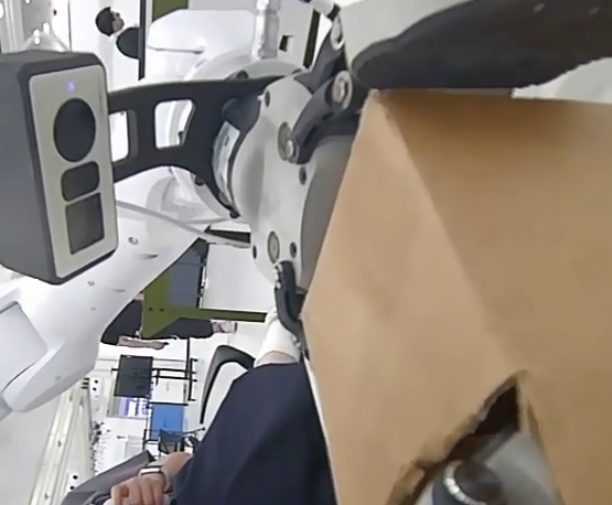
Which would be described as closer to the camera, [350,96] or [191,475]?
[350,96]

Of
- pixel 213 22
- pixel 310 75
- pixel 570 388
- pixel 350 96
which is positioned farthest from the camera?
pixel 213 22

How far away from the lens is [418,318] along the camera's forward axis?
10.1cm

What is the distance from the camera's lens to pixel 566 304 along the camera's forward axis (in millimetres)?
88

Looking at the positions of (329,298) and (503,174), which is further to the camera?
(329,298)

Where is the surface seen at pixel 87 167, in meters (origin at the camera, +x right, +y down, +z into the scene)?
(-0.067, -0.026, 0.156)

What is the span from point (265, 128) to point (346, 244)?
0.080 m

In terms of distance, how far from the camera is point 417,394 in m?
0.099

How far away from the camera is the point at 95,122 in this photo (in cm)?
15.5

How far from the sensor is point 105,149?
0.161 meters

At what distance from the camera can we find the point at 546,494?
76 millimetres

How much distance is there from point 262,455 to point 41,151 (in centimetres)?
50.6

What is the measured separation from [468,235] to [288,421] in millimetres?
534

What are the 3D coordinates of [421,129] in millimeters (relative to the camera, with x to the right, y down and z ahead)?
(22, -24, 117)

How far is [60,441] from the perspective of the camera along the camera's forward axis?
5309mm

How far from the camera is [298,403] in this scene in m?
0.608

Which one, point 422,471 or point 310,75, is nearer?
point 422,471

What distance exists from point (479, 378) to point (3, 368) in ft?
1.553

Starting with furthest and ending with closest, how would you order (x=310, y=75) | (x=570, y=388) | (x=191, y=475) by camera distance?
(x=191, y=475), (x=310, y=75), (x=570, y=388)

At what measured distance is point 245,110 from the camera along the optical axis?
0.706 feet

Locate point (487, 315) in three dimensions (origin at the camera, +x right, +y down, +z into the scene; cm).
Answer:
(2.7, 1.0, 8.4)

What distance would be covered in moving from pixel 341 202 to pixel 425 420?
6.2 cm
